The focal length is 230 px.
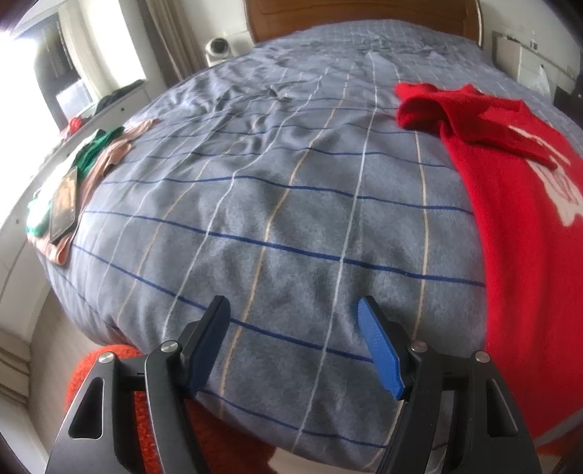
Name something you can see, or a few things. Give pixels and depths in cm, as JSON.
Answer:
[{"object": "grey-blue checked bedspread", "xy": [256, 200], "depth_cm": 16.7}]

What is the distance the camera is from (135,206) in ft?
0.647

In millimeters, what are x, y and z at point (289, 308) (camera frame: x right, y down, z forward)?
(-1, 38, 120)

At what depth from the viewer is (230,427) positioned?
0.096 metres

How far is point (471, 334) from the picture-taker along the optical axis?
0.290 feet

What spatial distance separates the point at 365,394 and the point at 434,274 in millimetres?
74

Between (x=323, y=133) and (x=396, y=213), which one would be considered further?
(x=323, y=133)

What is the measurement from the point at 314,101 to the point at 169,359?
1.062ft

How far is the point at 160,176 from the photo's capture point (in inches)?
8.73

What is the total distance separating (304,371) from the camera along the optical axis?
10.1 centimetres

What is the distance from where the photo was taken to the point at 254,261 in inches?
5.45

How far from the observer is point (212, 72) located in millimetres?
625

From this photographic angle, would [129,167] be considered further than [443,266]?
Yes

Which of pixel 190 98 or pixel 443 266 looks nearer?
pixel 443 266

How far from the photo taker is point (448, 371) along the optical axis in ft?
0.189

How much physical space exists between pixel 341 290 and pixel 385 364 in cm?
5.2

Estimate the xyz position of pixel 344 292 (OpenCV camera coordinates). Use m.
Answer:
(0.028, 0.029, 0.118)

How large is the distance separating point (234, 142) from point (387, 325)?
22.9 centimetres
